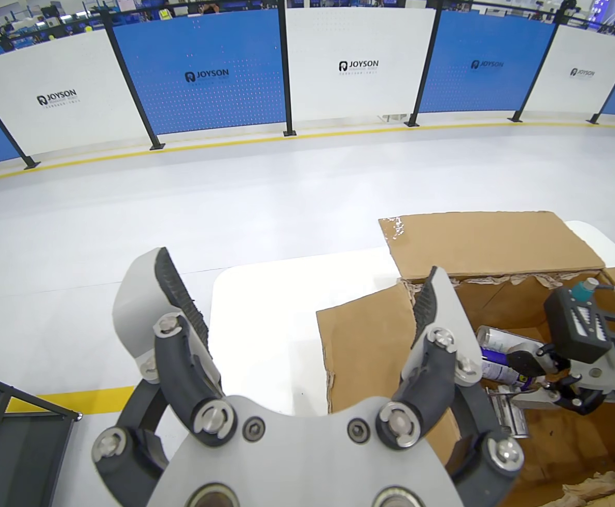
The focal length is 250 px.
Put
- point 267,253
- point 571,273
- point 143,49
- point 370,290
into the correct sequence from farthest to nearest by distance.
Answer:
point 143,49, point 267,253, point 370,290, point 571,273

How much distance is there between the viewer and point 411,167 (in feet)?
7.32

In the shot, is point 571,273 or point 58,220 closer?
point 571,273

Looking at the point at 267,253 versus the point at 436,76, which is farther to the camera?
the point at 436,76

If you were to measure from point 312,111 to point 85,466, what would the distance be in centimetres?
305.9

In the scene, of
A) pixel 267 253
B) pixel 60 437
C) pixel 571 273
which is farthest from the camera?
pixel 267 253

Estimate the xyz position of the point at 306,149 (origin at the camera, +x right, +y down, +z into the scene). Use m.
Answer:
(-0.007, -1.037, 2.471)

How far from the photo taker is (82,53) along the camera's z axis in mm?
1914

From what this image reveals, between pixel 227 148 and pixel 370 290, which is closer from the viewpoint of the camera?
pixel 370 290

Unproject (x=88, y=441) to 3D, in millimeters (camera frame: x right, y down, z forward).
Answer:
(-840, 721, 848)

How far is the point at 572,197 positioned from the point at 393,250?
2.65m

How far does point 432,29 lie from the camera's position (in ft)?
7.39

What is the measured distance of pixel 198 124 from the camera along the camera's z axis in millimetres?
2508

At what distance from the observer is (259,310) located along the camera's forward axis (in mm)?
453

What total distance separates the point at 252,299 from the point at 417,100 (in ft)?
10.32

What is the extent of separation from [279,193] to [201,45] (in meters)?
1.53

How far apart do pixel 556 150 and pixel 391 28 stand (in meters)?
2.11

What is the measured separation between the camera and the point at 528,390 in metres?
0.32

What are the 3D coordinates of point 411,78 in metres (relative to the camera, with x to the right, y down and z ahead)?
(1.091, -1.825, 2.542)

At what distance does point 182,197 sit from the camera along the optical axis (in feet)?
6.35

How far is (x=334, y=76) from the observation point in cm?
242.4

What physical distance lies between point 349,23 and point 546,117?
2870 millimetres

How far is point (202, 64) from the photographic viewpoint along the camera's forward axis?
216.7 cm
